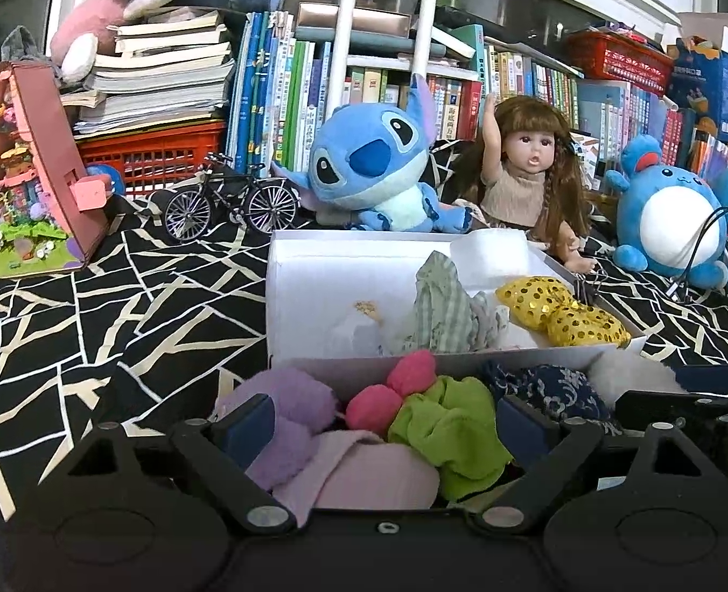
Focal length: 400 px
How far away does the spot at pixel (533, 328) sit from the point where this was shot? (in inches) Around 12.5 in
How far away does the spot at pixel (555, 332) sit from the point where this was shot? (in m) Around 0.285 m
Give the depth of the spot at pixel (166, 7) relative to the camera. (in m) Around 0.389 m
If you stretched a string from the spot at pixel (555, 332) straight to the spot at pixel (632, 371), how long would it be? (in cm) Around 7.5 cm
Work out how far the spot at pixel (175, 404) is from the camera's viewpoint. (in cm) Around 21.7 cm
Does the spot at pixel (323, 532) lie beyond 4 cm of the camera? Yes
